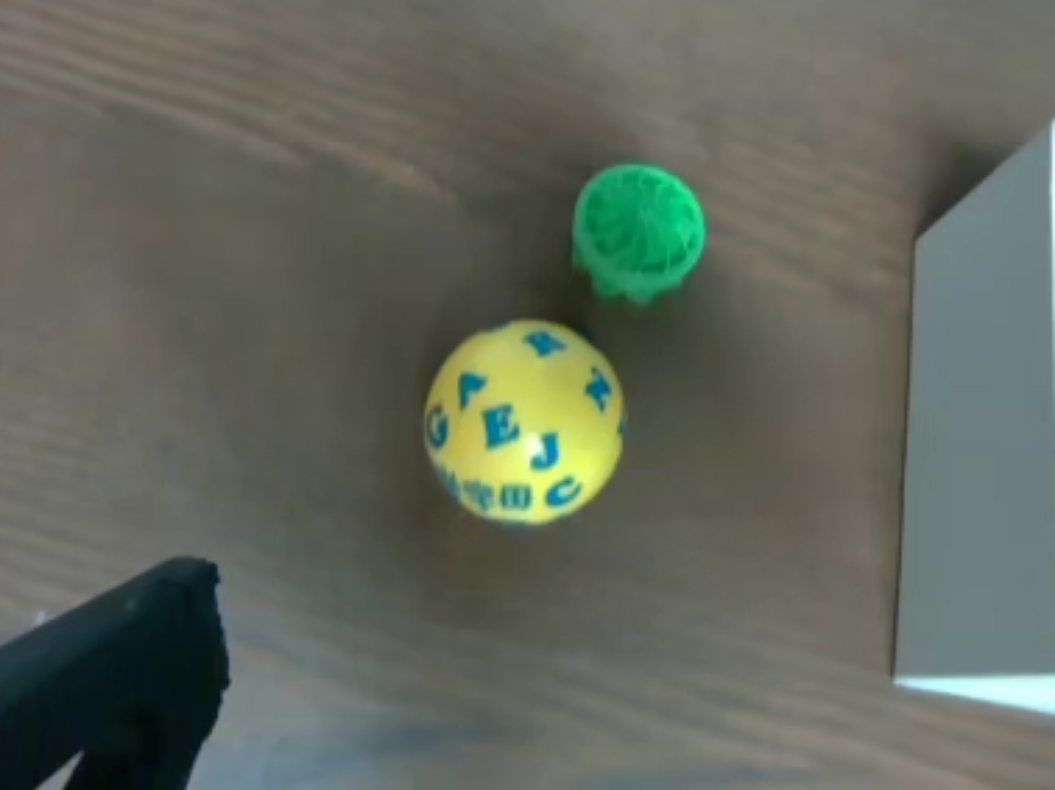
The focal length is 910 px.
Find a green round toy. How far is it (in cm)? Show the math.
Position in the image: (640, 216)
Edges: (639, 166), (639, 302)
Size in the image = 302 - 166 = 136 px
Actual size ~ 5.4 cm
Distance from the camera = focal length * actual size / size in the image = 910 * 5.4 / 136 = 36.1 cm
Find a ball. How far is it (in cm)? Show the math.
Position in the image: (528, 397)
Edges: (524, 322), (524, 523)
Size in the image = 523 - 322 = 201 px
Actual size ~ 6.2 cm
Distance from the camera = focal length * actual size / size in the image = 910 * 6.2 / 201 = 28.1 cm
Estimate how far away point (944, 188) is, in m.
0.424
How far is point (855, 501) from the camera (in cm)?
35.2
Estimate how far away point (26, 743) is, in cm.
6.7
